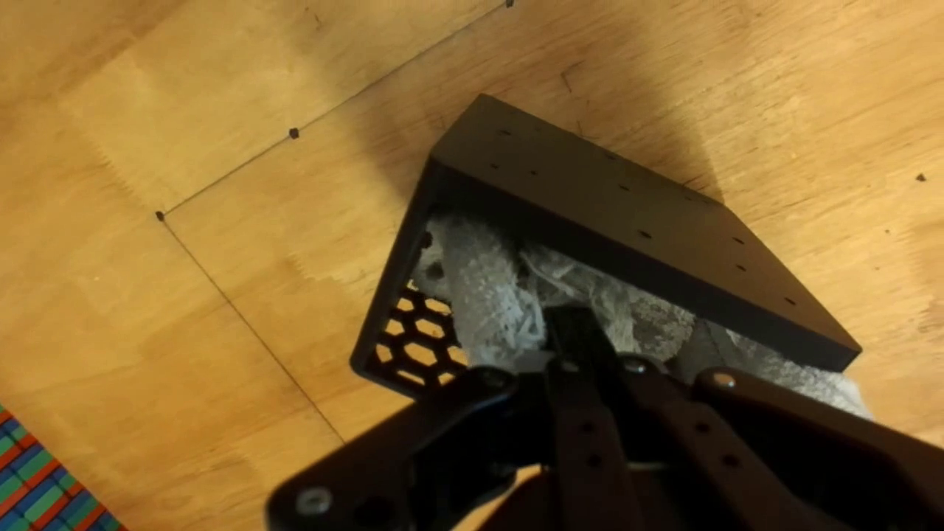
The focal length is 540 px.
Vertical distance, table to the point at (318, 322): 0.000 meters.
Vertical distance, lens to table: 0.275 meters.
